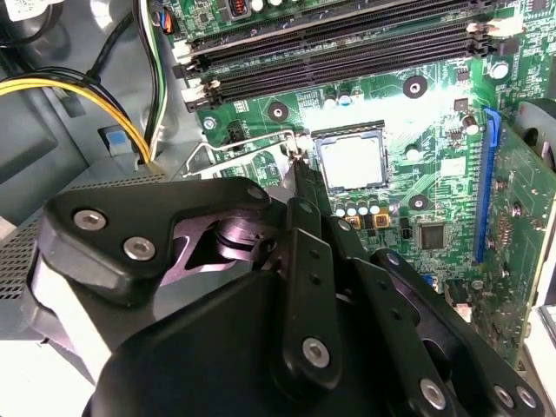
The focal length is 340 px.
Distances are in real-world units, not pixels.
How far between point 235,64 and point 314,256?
5.35 inches

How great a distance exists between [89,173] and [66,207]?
186mm

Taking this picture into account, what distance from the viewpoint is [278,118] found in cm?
20.3

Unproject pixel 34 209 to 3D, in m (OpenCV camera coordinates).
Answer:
(-0.158, 0.002, 0.221)

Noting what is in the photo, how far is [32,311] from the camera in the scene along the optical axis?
0.082 metres

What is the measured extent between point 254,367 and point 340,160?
159 millimetres

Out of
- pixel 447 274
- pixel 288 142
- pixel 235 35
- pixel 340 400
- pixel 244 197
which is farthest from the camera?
pixel 447 274

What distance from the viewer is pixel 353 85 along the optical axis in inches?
7.29

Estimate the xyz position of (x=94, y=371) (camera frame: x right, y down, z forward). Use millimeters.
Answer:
(-35, 31, 64)

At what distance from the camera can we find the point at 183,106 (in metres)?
0.220

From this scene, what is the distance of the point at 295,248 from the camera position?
92 millimetres

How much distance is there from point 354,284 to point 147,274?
5.6cm

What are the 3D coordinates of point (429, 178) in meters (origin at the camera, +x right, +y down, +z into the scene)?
(0.093, -0.017, 0.209)

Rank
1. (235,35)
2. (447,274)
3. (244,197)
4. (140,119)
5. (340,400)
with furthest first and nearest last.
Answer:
(447,274) > (140,119) > (235,35) > (244,197) > (340,400)

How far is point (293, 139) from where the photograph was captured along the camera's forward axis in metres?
0.205

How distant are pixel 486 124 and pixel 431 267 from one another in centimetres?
11.3

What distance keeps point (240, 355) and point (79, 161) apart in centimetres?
24.7

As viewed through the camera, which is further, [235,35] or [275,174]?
[275,174]

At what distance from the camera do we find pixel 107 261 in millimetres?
66

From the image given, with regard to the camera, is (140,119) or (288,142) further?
(140,119)

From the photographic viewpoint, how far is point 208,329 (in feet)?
0.216

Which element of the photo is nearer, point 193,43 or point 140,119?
point 193,43

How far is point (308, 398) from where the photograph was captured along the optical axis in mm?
61
